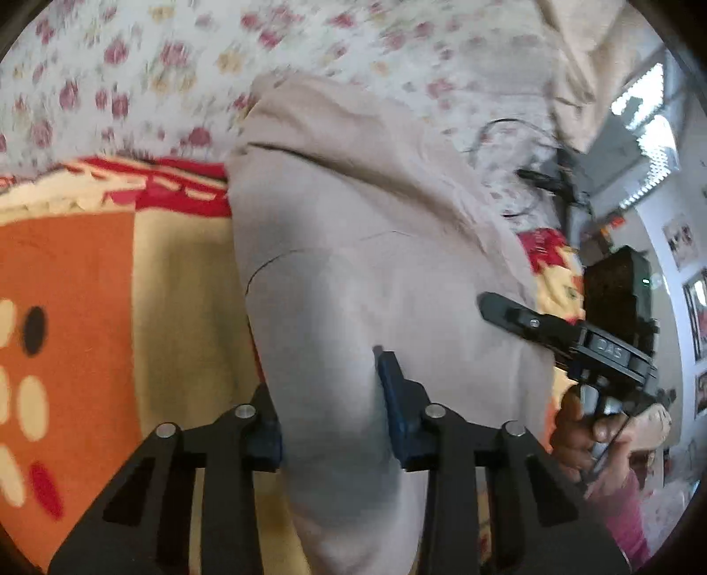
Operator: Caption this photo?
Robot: A gripper holds up a piece of pale, plain fabric over colorful patterned cloth.
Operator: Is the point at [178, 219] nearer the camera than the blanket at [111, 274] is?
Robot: No
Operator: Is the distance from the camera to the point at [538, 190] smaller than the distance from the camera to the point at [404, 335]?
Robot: No
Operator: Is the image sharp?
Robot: No, it's somewhat soft and blurry.
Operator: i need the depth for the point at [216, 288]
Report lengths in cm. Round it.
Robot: 18 centimeters
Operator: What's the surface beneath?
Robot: It's covered in patterned fabric, some with pale floral print and some with orange, yellow and red patches.
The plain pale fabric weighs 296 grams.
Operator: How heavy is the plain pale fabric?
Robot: 296 grams
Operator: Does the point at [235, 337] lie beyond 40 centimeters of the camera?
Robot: No
